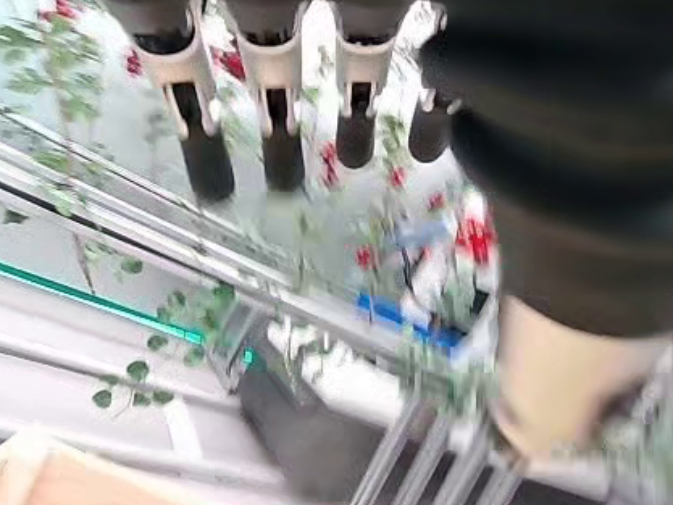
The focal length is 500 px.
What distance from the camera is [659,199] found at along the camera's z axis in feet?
0.20

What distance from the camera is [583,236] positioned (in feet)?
0.22

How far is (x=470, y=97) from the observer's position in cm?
6.6

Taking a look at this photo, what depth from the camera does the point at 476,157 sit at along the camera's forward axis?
0.236ft

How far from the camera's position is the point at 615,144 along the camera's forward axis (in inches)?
2.23

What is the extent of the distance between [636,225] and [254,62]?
116 mm

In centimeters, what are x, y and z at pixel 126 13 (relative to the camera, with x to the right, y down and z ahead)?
(-3.8, -4.3, 9.8)

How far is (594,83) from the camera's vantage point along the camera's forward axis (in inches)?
2.13

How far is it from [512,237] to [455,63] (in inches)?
1.09

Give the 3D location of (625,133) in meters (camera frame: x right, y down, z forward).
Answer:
(0.031, -0.013, 0.055)

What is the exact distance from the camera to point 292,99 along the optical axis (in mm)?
164

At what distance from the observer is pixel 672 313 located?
0.08m

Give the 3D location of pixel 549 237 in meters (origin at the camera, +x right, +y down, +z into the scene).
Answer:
(0.030, -0.002, 0.072)

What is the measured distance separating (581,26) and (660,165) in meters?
0.02

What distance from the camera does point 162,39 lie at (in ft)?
0.38

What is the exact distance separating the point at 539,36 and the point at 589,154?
0.01 metres
